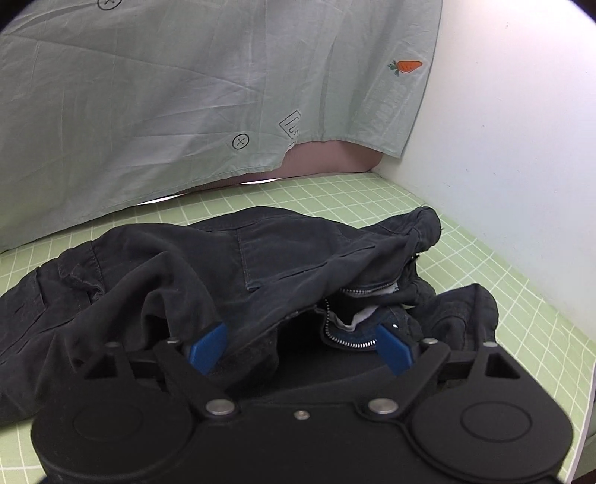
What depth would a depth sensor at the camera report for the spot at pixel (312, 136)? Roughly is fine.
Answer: About 533 millimetres from the camera.
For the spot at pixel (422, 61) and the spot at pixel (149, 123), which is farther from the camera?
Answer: Looks like the spot at pixel (422, 61).
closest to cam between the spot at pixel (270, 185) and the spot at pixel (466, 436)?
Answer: The closer one is the spot at pixel (466, 436).
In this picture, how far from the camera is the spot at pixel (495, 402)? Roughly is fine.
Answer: That's 48 millimetres.
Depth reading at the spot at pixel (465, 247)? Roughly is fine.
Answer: I'd estimate 455 millimetres.
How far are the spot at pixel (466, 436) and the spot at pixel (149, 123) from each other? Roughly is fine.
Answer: About 404 millimetres.
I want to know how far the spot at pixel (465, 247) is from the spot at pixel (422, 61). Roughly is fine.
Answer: Around 389 millimetres.
